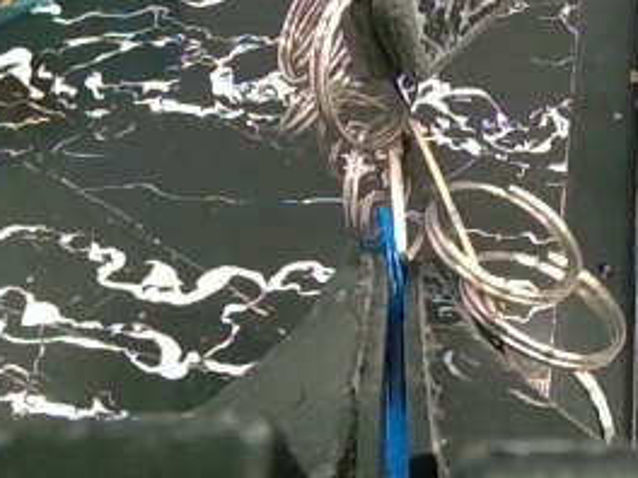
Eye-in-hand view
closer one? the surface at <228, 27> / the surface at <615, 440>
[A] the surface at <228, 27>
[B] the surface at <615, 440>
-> [B] the surface at <615, 440>
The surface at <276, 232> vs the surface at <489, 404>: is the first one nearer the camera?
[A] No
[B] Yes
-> [A] No
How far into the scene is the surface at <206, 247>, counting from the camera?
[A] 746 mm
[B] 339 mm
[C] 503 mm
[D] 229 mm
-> [C] 503 mm
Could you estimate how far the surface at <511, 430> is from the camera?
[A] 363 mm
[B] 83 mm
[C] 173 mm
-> [B] 83 mm
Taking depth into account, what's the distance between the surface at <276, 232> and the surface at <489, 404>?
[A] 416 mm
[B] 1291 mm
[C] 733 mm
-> [A] 416 mm
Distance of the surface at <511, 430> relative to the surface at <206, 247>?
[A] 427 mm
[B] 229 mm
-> [A] 427 mm
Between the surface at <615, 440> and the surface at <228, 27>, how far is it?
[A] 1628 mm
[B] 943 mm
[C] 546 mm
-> [C] 546 mm
